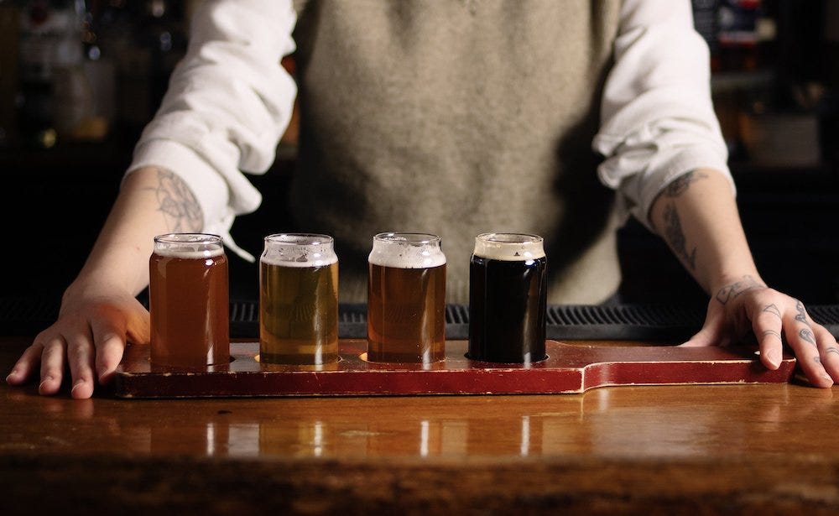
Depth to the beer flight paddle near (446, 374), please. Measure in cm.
104.2 cm
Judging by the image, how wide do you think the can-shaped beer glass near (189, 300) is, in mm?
53 mm
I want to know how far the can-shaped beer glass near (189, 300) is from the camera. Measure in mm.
1024 mm
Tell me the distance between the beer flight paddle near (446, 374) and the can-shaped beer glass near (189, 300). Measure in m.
0.182 m
